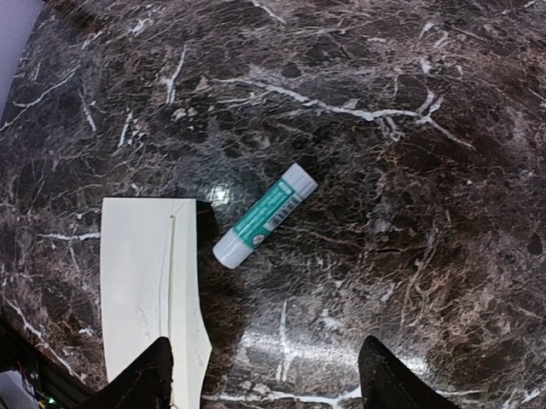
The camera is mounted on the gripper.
In this wrist-camera shot, is the small white cap at <230, 250> to the right or the left of the envelope?
Answer:
right
Fingers open to 1 centimetre. Is the small white cap at <230, 250> too wide for them?
Answer:
yep
